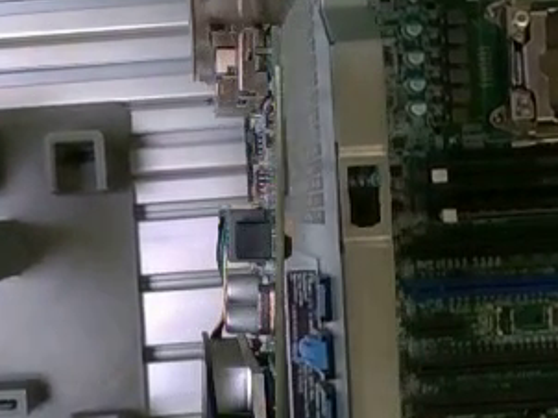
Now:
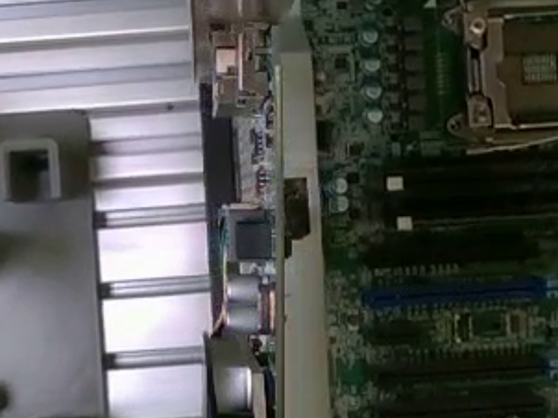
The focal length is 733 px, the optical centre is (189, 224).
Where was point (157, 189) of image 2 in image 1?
[199, 181]
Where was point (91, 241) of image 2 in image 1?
[132, 234]
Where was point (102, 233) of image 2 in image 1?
[143, 226]
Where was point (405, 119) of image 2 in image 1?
[448, 112]
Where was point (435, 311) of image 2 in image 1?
[477, 304]
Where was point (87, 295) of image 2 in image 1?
[128, 287]
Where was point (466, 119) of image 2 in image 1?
[509, 112]
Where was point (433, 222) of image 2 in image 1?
[477, 215]
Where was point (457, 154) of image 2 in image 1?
[501, 147]
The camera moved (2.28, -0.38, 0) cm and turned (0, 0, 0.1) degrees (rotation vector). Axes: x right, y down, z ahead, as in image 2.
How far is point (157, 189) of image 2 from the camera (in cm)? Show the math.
Same point in image 1: (199, 181)
Lens distortion: small
With the camera's turn undone = (199, 181) rotated by (0, 0, -0.1) degrees = (199, 181)
Disparity in x = 199 - 157 = 42 px
Pixels from centre = 199 - 189 = 10 px
Depth = (focal length · move right - pixels from centre · move ahead) / disparity = (733 · 2.28 - 10 · 0) / 42 = (1671.24 - 0) / 42 = 1671.24 / 42 = 39.8 cm
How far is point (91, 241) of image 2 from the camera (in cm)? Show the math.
Same point in image 1: (132, 234)
Lens distortion: small
With the camera's turn undone = (132, 234) rotated by (0, 0, -0.1) degrees = (132, 234)
Disparity in x = 132 - 91 = 41 px
Pixels from centre = 132 - 189 = -57 px
Depth = (focal length · move right - pixels from centre · move ahead) / disparity = (733 · 2.28 - (-57) · 0) / 41 = (1671.24 - 0) / 41 = 1671.24 / 41 = 40.8 cm
